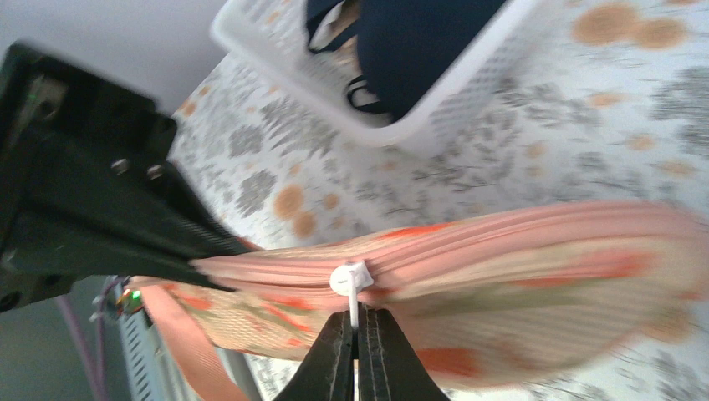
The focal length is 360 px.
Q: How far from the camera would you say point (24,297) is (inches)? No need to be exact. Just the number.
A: 6
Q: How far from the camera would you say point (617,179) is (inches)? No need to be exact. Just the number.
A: 10
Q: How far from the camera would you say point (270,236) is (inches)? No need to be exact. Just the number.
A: 16
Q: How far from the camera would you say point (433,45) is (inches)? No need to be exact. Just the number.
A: 12
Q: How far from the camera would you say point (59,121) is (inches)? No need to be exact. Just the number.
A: 5
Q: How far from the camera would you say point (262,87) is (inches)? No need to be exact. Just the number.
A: 20
